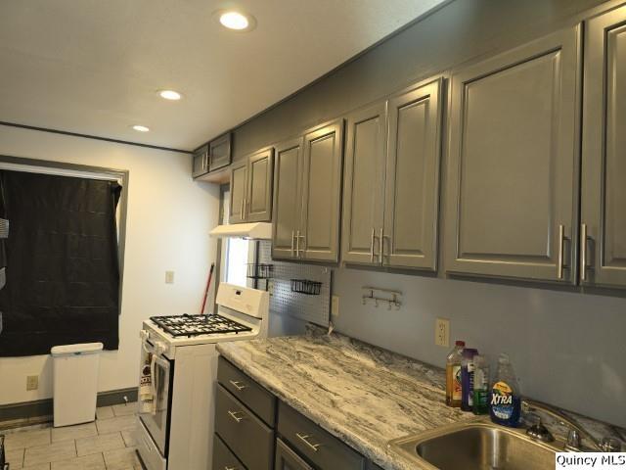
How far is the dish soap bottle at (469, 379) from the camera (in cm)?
151.7
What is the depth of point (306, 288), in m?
2.76
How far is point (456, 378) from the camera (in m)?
1.54
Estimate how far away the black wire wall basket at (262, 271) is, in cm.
329.1
